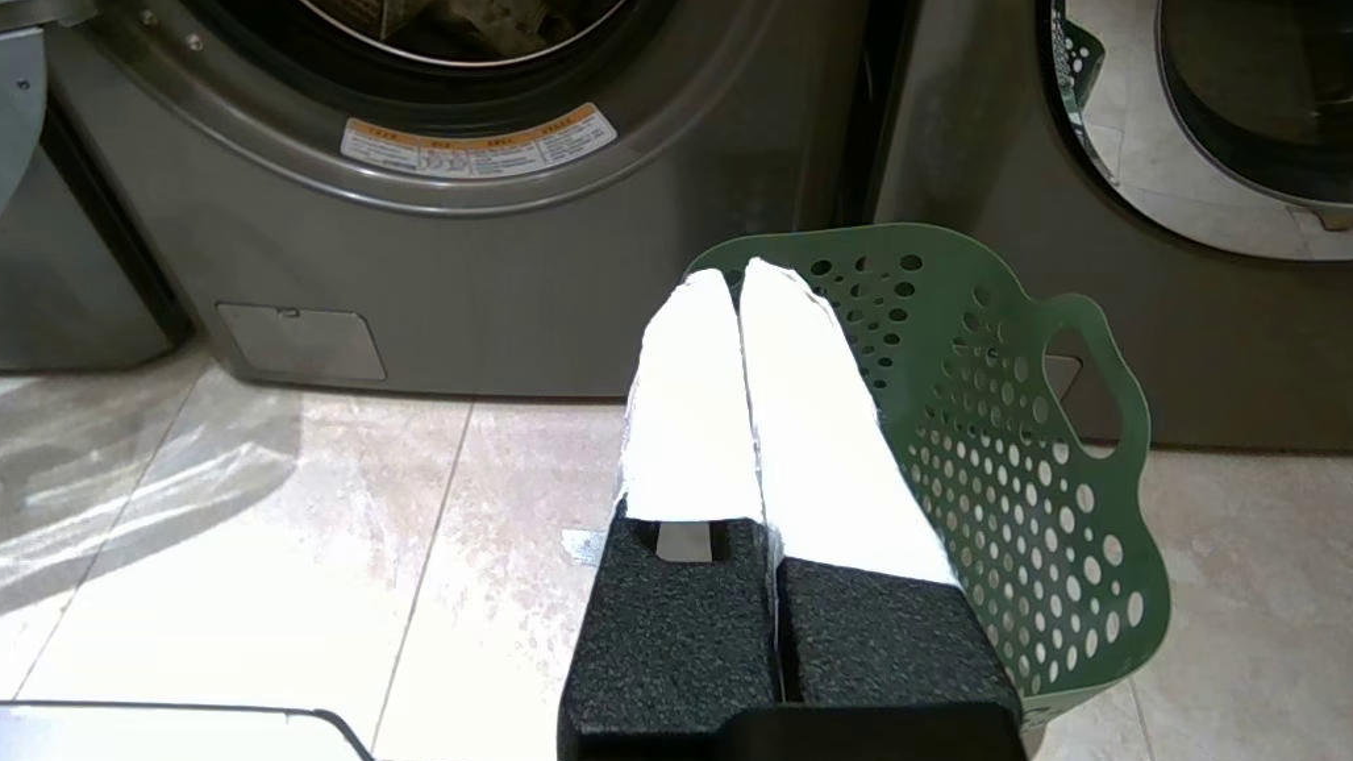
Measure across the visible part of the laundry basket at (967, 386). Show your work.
True size ≈ 38.0 cm
Endpoints: (852, 228), (1157, 646)
Apparent size = √((1157 − 852)² + (646 − 228)²) = 517 px
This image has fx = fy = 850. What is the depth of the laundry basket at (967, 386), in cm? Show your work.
Depth = focal length × true size / apparent size = 850 × 38.0 / 517 = 62.5 cm
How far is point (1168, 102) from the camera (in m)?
0.612
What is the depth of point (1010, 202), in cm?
71.8
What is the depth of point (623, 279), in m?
0.839
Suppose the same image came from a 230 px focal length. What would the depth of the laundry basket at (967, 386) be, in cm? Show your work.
Depth = focal length × true size / apparent size = 230 × 38.0 / 517 = 16.9 cm
